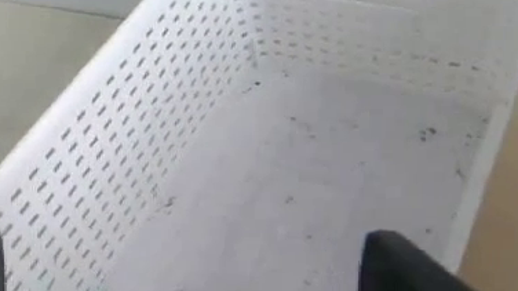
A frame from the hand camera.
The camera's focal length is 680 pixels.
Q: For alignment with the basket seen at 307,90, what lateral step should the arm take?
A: I'd say 6.9 cm right.
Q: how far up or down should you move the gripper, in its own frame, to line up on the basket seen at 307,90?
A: It's 5.0 cm down in the gripper's frame.
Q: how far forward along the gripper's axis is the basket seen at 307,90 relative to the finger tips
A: Looks like 22.8 cm.
